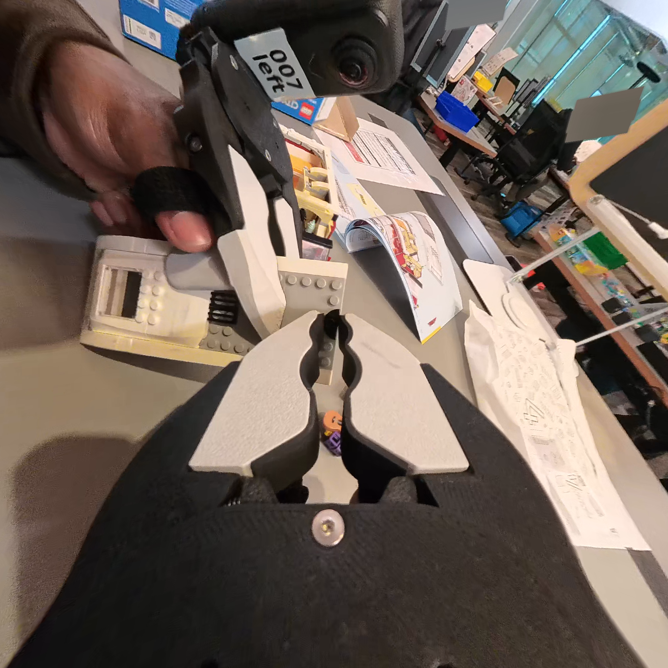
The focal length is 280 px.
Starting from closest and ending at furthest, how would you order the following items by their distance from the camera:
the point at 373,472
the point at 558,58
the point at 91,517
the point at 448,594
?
the point at 448,594
the point at 373,472
the point at 91,517
the point at 558,58

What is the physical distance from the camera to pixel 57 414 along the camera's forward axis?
14.8 cm

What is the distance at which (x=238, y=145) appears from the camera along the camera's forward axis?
0.443 feet

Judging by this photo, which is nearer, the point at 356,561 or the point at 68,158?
the point at 356,561

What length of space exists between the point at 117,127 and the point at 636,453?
26.82 inches

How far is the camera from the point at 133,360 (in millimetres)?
177

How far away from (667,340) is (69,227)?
7.092 feet

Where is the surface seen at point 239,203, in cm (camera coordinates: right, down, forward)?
(-4.2, -5.8, 12.5)

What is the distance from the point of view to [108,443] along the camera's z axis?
15.2 centimetres

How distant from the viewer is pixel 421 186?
56.6cm

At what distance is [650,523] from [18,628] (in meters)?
0.573

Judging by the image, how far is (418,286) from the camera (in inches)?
12.61

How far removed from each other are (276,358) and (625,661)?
0.301 feet

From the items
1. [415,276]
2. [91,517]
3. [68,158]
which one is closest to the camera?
[91,517]

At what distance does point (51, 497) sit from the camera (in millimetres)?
133

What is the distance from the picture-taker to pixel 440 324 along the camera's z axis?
34.8cm

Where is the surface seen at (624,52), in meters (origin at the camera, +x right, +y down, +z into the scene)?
(4.726, -4.579, 4.556)

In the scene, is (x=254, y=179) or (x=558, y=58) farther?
(x=558, y=58)

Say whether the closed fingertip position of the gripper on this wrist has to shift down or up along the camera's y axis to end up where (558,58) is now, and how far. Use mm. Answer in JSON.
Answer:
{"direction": "up", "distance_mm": 4861}

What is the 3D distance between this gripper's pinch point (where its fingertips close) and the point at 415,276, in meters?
0.206

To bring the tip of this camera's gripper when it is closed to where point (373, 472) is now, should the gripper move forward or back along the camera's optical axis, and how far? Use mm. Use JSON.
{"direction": "back", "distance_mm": 74}

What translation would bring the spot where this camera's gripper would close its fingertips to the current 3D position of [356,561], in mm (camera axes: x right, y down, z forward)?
(5, 46, -99)

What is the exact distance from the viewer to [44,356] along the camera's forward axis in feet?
0.519

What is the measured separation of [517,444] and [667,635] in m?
0.229

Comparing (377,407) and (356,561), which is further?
(377,407)

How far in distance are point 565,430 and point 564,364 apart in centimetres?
10.5

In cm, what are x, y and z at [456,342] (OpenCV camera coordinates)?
(15.2, 1.1, 34.9)
